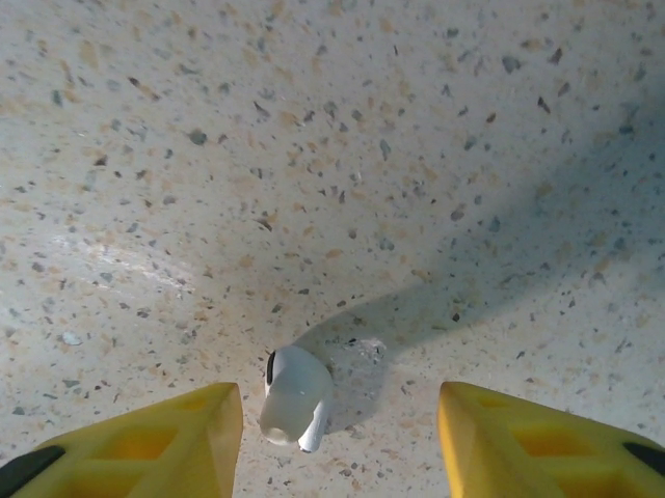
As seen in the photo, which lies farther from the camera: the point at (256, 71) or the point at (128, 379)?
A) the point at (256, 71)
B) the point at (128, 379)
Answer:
B
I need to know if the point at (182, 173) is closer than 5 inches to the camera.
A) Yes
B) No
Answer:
A
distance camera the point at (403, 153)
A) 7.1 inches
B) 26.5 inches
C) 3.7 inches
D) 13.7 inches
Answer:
C
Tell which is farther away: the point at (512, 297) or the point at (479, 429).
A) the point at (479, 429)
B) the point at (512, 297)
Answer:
B
